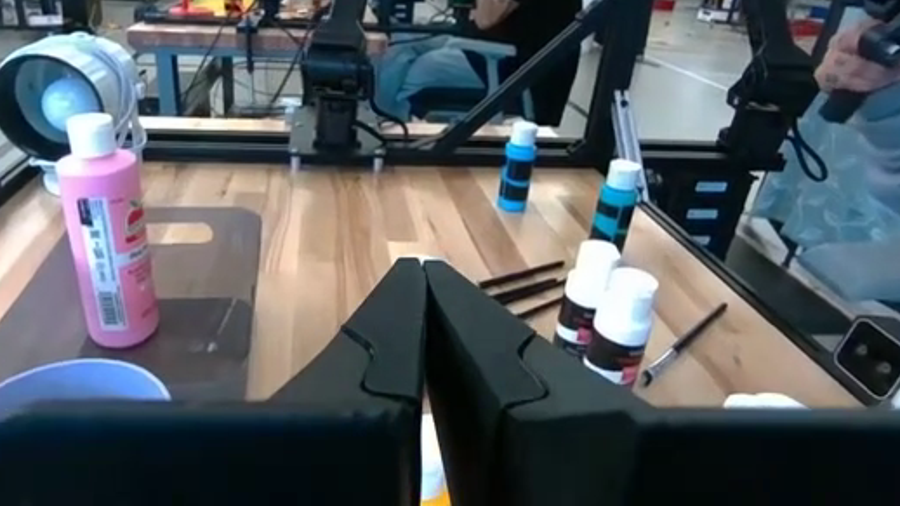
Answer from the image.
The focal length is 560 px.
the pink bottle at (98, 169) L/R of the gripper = Left.
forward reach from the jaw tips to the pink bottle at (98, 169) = 0.243 meters.
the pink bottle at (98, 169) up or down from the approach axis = Down.
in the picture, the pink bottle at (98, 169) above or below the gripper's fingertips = Above.
